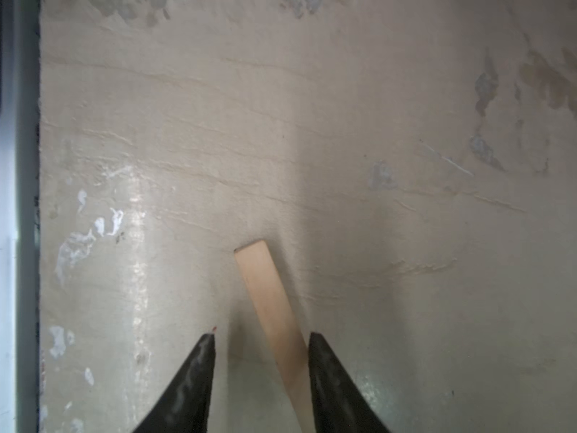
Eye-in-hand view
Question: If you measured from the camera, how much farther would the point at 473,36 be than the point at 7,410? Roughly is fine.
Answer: Approx. 7 cm.

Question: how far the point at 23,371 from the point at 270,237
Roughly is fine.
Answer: Approx. 13 cm.

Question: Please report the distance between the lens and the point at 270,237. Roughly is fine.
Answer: Approx. 13 cm.

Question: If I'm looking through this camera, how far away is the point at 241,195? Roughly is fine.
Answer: Approx. 13 cm.

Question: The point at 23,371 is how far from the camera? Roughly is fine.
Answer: Approx. 10 cm.

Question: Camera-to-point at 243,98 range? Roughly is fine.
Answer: Approx. 13 cm.

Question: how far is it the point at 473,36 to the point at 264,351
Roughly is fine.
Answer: Approx. 22 cm.

